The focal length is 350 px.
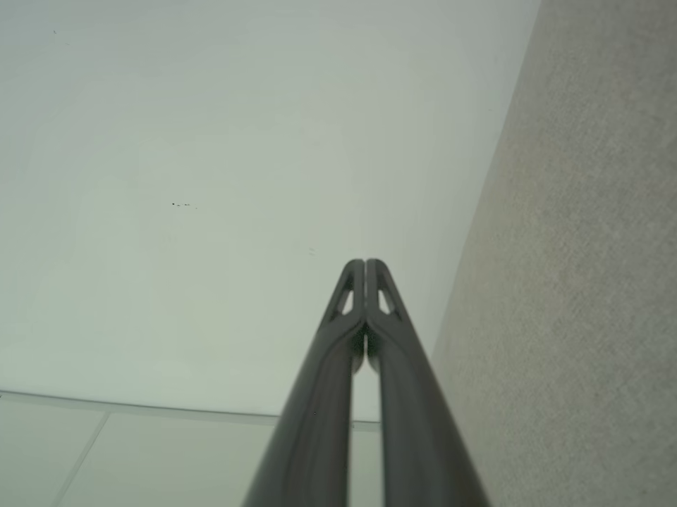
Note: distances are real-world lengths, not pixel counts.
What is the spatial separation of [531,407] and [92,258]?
86.5 centimetres

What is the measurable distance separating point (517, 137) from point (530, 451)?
252mm

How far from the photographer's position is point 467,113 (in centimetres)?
52.5

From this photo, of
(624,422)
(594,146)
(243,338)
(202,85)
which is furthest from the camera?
(243,338)

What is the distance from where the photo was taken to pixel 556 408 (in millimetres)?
208

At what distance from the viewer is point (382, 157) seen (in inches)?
23.01

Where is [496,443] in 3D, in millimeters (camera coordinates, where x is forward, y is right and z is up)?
(285, 136, -165)

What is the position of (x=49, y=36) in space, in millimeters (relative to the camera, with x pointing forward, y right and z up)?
(516, -436, 328)

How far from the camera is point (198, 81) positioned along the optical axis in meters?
0.543

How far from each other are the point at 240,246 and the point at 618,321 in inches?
25.92

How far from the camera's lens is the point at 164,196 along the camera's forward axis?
0.668 metres

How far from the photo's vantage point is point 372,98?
1.739 ft

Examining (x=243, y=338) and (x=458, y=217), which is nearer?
(x=458, y=217)

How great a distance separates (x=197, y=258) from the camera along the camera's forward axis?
749 millimetres

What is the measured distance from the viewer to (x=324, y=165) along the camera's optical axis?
0.603 m

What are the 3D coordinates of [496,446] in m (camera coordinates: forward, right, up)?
(0.285, 0.136, -0.167)

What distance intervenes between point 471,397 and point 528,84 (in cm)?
30.5

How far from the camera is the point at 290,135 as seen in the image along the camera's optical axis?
579 mm

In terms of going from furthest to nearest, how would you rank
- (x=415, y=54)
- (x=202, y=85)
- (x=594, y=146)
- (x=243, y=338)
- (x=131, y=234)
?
1. (x=243, y=338)
2. (x=131, y=234)
3. (x=202, y=85)
4. (x=415, y=54)
5. (x=594, y=146)

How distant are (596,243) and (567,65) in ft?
0.420

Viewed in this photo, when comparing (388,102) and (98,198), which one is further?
(98,198)

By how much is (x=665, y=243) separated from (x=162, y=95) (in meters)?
0.652

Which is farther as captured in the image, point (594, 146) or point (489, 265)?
point (489, 265)
